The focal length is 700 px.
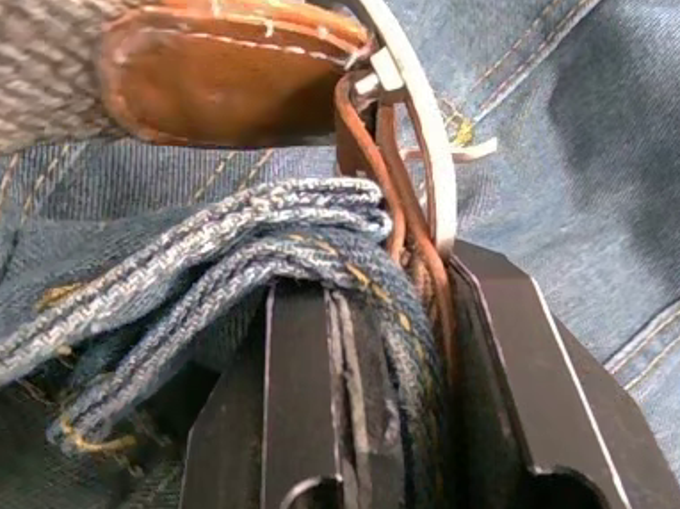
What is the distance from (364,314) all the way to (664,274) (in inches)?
4.52

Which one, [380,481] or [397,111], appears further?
[397,111]

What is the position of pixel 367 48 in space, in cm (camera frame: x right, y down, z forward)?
(0.4, -2.7, 9.3)

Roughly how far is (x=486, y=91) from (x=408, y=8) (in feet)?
0.11

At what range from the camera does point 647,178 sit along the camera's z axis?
17.3 cm

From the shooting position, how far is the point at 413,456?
6.8 cm

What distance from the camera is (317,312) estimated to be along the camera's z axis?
0.07m

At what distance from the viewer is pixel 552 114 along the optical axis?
191 millimetres

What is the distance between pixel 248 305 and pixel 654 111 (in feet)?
0.47

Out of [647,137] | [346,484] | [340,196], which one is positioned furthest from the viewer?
[647,137]

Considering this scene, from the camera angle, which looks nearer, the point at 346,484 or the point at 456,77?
the point at 346,484

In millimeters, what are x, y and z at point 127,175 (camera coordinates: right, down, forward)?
(-40, -15, 133)

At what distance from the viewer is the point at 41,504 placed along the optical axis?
0.10 meters

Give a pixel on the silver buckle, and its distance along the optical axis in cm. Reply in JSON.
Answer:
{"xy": [397, 66], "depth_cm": 8.9}

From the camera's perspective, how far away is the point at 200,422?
0.06 m

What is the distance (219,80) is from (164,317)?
37 millimetres

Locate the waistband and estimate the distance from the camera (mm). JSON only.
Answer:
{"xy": [241, 246], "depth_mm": 74}

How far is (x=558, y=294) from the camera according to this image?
15.5 centimetres

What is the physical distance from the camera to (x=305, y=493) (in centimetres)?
5.6
